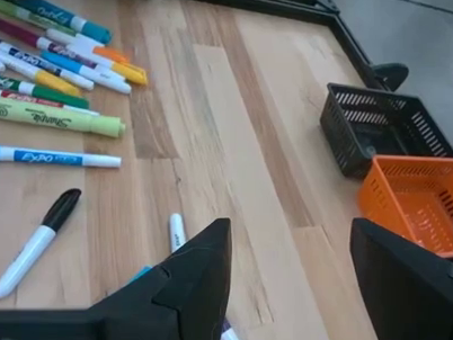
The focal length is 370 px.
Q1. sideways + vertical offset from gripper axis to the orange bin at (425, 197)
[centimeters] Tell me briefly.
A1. Shift 20 cm right and 14 cm down.

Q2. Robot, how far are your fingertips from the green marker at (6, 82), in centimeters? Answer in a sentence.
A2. The Euclidean distance from the gripper fingertips to the green marker at (6, 82) is 33 cm.

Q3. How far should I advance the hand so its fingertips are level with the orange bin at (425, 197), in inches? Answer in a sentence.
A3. In the pointing direction, the distance still to close between the jaws and the orange bin at (425, 197) is 12 in.

